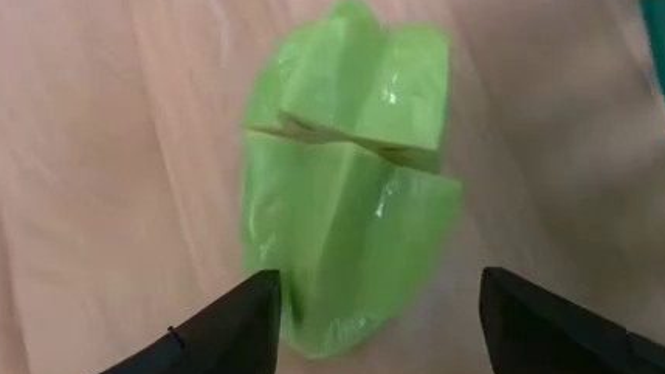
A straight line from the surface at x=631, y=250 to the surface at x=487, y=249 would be 40 millimetres long.
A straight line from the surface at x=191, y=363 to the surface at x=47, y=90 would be 117 millimetres long.
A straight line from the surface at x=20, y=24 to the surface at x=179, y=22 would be 48 millimetres long.
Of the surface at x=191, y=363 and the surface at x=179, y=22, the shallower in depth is the surface at x=191, y=363.
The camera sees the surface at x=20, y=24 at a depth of 152 millimetres.
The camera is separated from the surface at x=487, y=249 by 135 millimetres.
